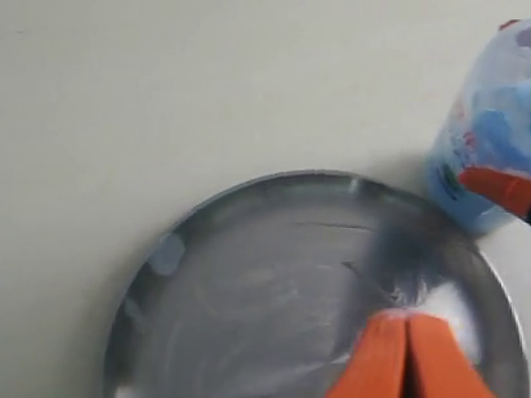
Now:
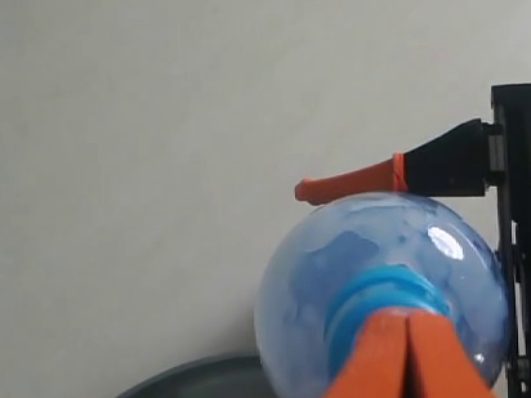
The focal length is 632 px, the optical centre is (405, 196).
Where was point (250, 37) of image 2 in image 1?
[423, 18]
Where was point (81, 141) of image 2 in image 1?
[299, 36]
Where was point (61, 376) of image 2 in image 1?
[245, 167]
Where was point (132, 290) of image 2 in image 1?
[306, 134]
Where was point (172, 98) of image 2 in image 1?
[363, 34]
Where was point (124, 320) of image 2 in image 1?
[296, 150]
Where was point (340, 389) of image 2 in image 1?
on the gripper
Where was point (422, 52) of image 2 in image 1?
out of view
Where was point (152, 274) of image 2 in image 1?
[322, 131]
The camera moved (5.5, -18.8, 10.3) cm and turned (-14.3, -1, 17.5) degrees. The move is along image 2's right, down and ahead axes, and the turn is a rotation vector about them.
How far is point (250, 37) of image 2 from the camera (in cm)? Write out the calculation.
Match in image 1: (423, 18)
Lens distortion: small
With the camera's turn undone = (423, 18) rotated by (14.3, 1, -17.5) degrees = (350, -165)
Parallax in y = -165 − 37 = -202 px
Pixels from centre = -165 − 196 = -361 px
Depth = (focal length × move down − pixels from centre × move ahead) / parallax = (632 × (-18.8) − (-361) × 10.3) / (-202) = (-11881.6 − (-3718.3)) / (-202) = -8163.3 / (-202) = 40.4 cm
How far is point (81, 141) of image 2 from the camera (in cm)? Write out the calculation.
Match in image 1: (299, 36)
Lens distortion: small
With the camera's turn undone = (299, 36) rotated by (14.3, 1, -17.5) degrees = (228, -100)
Parallax in y = -100 − 141 = -241 px
Pixels from centre = -100 − 196 = -296 px
Depth = (focal length × move down − pixels from centre × move ahead) / parallax = (632 × (-18.8) − (-296) × 10.3) / (-241) = (-11881.6 − (-3048.8)) / (-241) = -8832.8 / (-241) = 36.7 cm
